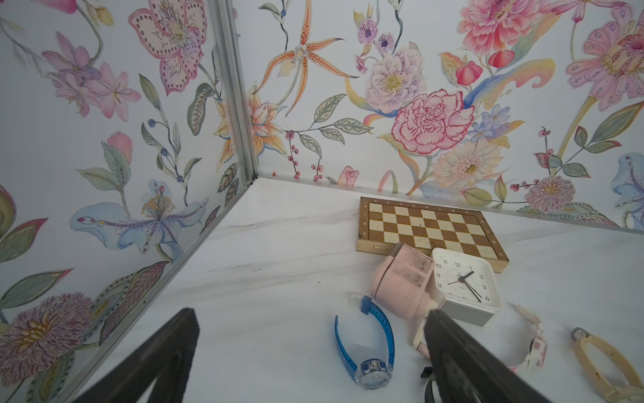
Camera-to-clock at pixel (x=461, y=287) range? It's 31.3 cm away.
Right or left: which way to slide the gripper toward the clock at pixel (x=461, y=287)? Right, no doubt.
